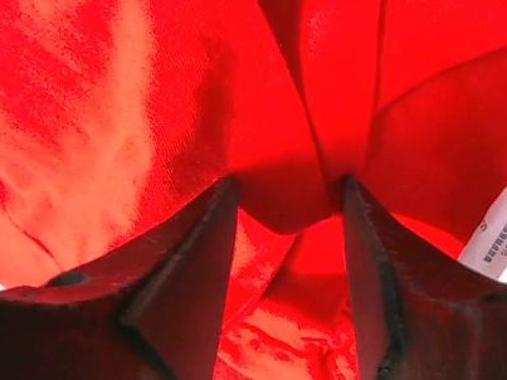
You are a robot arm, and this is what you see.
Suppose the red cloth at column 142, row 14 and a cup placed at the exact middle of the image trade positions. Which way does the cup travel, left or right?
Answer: left
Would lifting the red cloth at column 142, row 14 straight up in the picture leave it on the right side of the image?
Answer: no
